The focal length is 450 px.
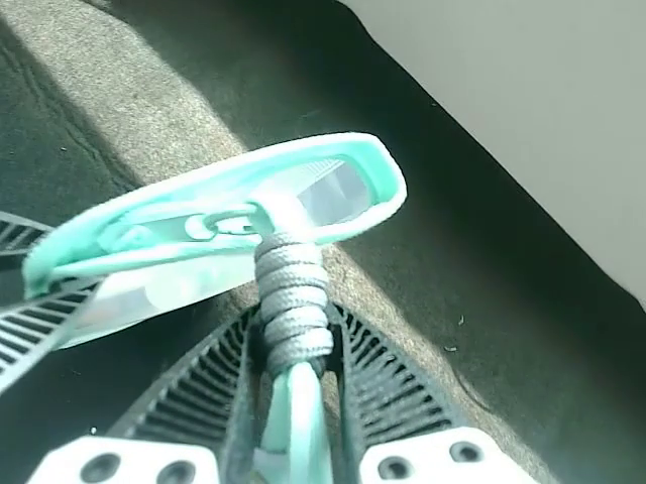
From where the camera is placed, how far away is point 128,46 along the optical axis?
386mm

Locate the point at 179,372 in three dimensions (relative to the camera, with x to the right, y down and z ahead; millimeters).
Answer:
(-32, 27, 95)

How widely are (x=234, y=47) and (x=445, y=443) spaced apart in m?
0.413

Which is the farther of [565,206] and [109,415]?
[565,206]

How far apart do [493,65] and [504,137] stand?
0.067 metres

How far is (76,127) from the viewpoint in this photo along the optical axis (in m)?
0.349

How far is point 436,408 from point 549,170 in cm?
36.1

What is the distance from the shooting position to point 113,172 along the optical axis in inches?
13.60

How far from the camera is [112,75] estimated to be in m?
0.373

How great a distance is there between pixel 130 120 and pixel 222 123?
71 mm

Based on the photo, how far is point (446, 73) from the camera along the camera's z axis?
0.398 metres

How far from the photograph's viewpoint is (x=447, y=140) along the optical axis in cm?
45.1

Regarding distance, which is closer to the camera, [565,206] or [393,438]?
[393,438]

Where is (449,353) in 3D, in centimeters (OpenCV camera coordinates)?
(9.5, 9.1, 37.4)

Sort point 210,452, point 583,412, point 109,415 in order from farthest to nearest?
1. point 583,412
2. point 109,415
3. point 210,452

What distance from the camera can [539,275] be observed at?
1.401 ft

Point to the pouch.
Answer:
[183,207]

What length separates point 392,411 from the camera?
89 mm
